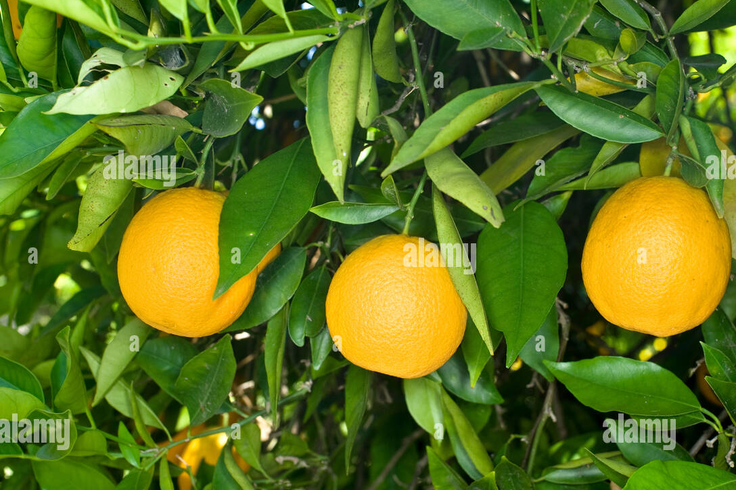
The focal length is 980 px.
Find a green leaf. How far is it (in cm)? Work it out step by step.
Position in the image: (519, 272)
Opposite edges: (509, 365), (530, 202)
Span in the image = √((530 − 509)² + (365 − 202)²) = 164 px
Real span ≈ 7.8 cm
Distance from the camera = focal length × real span / span in the image = 980 × 7.8 / 164 = 46.6 cm
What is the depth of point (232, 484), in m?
0.53
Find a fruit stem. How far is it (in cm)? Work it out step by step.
Position in the image: (412, 203)
Opposite edges: (404, 233), (425, 171)
Span in the image = √((425 − 404)² + (233 − 171)²) = 65 px
Real span ≈ 3.2 cm
Distance from the camera = focal length × real span / span in the image = 980 × 3.2 / 65 = 48.2 cm
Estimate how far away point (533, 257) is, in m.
0.47
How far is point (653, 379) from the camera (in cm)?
47.9
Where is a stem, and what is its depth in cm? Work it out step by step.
Position in the image: (419, 71)
Opposite edges: (409, 26), (427, 115)
Span in the image = √((427 − 409)² + (115 − 26)²) = 91 px
Real span ≈ 4.4 cm
Distance from the camera = focal length × real span / span in the image = 980 × 4.4 / 91 = 47.4 cm
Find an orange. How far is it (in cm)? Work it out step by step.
Position in the image: (656, 257)
Opposite edges: (645, 332), (668, 176)
Span in the image = √((668 − 645)² + (332 − 176)²) = 158 px
Real span ≈ 7.5 cm
Distance from the camera = focal length × real span / span in the image = 980 × 7.5 / 158 = 46.5 cm
